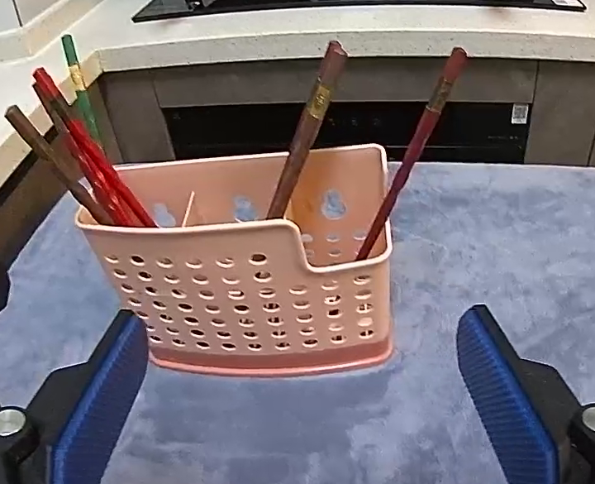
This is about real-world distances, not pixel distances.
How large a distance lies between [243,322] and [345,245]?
87 millimetres

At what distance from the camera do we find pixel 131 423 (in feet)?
1.135

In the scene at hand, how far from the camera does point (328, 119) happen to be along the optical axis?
30.60 inches

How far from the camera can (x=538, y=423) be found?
0.261ft

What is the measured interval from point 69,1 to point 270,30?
442mm

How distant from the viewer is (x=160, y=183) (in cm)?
33.2

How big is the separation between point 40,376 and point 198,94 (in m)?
0.523

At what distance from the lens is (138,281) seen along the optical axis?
31.4 centimetres

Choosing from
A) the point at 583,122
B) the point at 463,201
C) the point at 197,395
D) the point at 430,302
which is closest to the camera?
the point at 197,395

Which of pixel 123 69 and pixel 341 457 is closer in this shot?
pixel 341 457

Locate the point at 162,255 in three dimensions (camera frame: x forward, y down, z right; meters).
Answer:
(0.291, 0.008, -0.078)

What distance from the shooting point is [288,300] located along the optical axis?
0.311 m

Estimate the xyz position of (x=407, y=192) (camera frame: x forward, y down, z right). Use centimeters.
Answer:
(49.0, -4.7, 10.7)

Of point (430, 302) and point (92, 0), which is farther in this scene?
point (92, 0)

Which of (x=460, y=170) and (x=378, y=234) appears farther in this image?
(x=460, y=170)

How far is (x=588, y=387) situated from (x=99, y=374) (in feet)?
1.106

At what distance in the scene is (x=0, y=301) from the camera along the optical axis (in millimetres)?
145

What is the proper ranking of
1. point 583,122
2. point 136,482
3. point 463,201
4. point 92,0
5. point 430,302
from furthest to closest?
point 92,0, point 583,122, point 463,201, point 430,302, point 136,482

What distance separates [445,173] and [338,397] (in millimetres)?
267

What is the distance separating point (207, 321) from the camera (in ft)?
1.086

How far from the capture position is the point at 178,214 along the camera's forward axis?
1.138 feet

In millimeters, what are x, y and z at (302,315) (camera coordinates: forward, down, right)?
(327, 47, 3)

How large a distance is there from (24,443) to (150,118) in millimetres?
806
